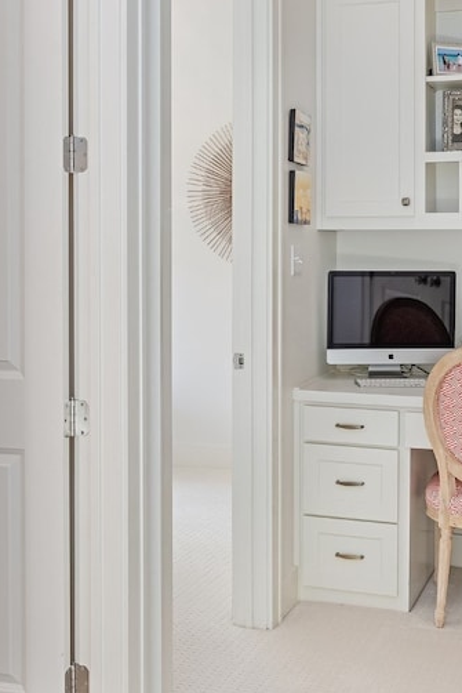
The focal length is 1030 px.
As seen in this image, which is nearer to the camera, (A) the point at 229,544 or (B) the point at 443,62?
(B) the point at 443,62

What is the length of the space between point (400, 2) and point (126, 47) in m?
1.74

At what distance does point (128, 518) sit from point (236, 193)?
131 cm

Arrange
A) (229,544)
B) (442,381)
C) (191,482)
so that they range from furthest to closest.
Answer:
(191,482), (229,544), (442,381)

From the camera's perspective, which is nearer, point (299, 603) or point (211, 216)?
point (299, 603)

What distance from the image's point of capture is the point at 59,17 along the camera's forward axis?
7.63ft

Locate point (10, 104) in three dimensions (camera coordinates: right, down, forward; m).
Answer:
(-0.52, -0.57, 2.39)

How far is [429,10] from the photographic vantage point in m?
3.79

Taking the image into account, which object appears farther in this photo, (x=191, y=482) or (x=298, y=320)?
(x=191, y=482)

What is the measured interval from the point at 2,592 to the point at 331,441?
4.68 ft

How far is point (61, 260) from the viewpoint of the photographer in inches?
94.0

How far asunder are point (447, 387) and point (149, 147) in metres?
1.37

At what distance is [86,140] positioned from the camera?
2.35 m

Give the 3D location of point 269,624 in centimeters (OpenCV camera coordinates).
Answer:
(13, 91, 348)

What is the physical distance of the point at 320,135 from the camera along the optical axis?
3.83 meters

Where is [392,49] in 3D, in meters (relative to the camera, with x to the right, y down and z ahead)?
(0.60, -1.10, 3.72)

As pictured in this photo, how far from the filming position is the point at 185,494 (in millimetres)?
5307

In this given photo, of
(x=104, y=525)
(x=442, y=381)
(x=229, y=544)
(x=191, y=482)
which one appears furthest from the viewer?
(x=191, y=482)

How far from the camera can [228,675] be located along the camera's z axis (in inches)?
123

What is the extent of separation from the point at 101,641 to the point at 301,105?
200 centimetres

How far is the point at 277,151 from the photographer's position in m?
3.36

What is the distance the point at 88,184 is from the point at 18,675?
118cm

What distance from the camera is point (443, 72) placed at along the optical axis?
3738mm
